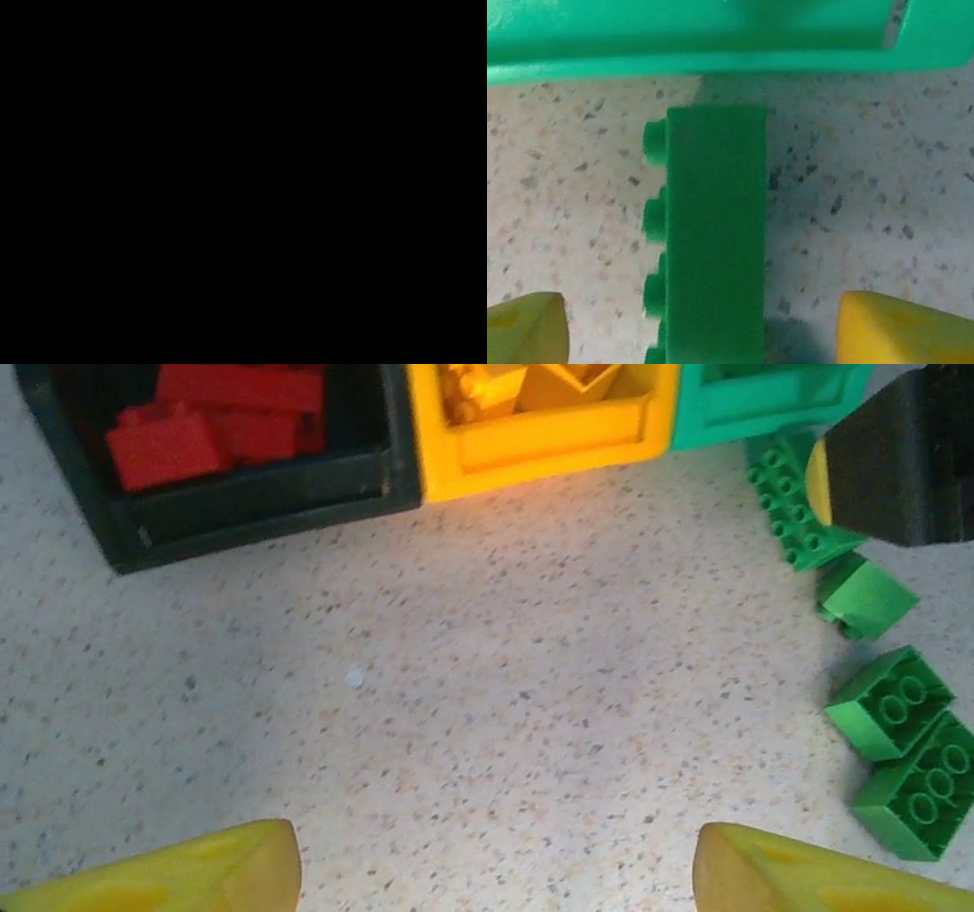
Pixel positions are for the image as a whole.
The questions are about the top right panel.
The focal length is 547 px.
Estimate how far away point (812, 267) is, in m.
0.134
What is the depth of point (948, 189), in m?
0.129
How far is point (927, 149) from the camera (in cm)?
12.9
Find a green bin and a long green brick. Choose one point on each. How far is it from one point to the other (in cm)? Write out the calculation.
Green bin: pixel (665, 8), depth: about 9.5 cm
Long green brick: pixel (718, 266), depth: about 10.5 cm
Difference in the image plane: about 4.8 cm
Depth difference = 10.5 - 9.5 = 1.0 cm
Distance = sqrt(difference in the image plane^2 + depth difference^2) = sqrt(4.8^2 + 1.0^2) = 4.9 cm
